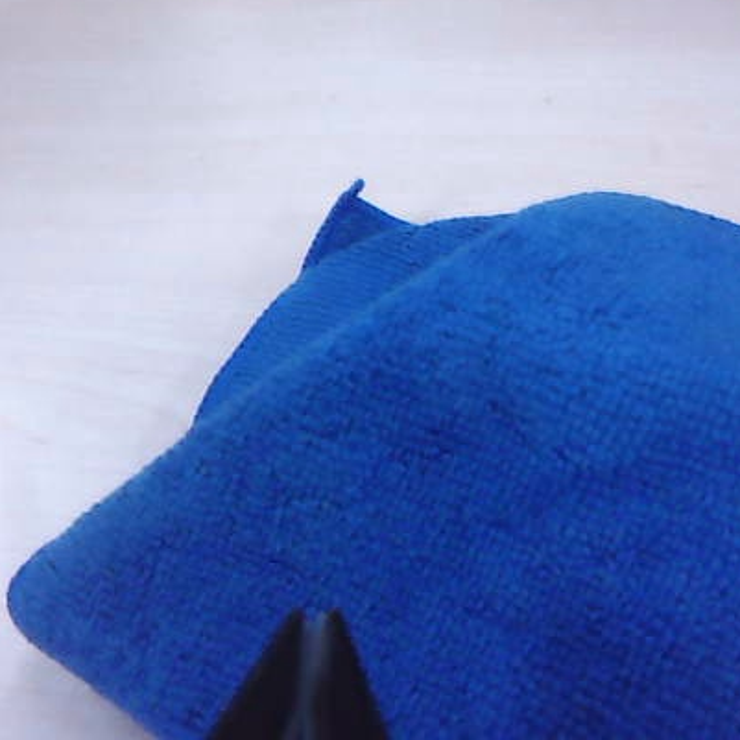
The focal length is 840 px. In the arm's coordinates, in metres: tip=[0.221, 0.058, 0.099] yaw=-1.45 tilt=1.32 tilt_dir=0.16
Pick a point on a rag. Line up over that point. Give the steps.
Rag: pixel (584, 445)
Where the gripper would land: below the image
Gap right in the image ≈ 0.035 m
Gap up in the image ≈ 0.033 m
Image right, in the arm's axes = (cos(yaw), sin(yaw)) = (cos(-1.45), sin(-1.45)) = (0.121, -0.993)
Image up, in the arm's axes = (-sin(yaw), cos(yaw)) = (0.993, 0.121)
Move = gap right × image right + gap up × image up = 0.035 × (0.121, -0.993) + 0.033 × (0.993, 0.121) = (0.037, -0.031) m
Goal = tip + move = (0.221, 0.058) + (0.037, -0.031) = (0.258, 0.027) m
Distance to move = √(0.037² + (-0.031)²) = 0.048 m
Lined up already (within 0.02 m)? 0.048 ≥ 0.02, so no
